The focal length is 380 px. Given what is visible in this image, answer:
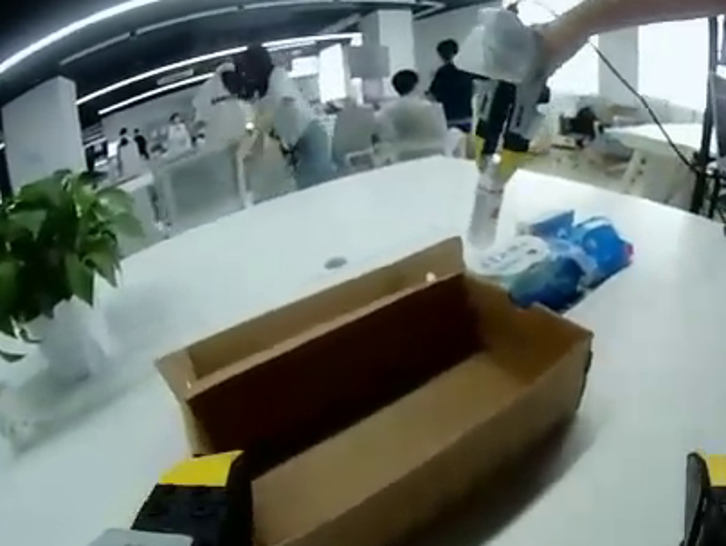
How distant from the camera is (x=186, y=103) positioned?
17.533 ft

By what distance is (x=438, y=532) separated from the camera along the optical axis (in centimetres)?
22.2

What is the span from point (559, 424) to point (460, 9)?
7007mm

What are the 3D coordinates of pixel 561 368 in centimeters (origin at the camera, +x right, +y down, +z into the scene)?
(13.4, 6.6, 23.0)

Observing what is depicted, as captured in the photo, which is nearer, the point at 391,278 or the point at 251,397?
the point at 251,397

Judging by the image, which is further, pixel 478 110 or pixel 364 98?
pixel 364 98

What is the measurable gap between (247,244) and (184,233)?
34.2cm

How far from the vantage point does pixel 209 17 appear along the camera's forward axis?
422.1 cm

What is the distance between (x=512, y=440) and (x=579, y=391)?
0.086 meters

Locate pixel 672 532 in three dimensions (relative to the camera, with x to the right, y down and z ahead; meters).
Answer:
(0.205, 0.188, 0.154)

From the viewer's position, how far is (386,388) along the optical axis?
1.167ft

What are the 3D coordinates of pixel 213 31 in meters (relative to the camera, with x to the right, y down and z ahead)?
(-2.595, -3.672, 4.773)

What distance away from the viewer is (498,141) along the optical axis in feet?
1.364

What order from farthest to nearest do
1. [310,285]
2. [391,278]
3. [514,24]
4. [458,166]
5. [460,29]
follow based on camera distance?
[460,29] → [458,166] → [310,285] → [391,278] → [514,24]

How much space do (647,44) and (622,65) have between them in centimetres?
49.6

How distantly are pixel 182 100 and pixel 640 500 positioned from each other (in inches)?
267.35

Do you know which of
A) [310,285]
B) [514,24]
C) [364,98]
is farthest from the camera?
[364,98]

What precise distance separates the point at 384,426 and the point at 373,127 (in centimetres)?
307.0

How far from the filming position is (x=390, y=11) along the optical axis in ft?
18.000

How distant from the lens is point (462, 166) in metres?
1.161

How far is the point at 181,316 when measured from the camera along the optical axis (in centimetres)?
58.6

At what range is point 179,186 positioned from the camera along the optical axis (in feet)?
5.848

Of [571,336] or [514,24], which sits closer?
[571,336]
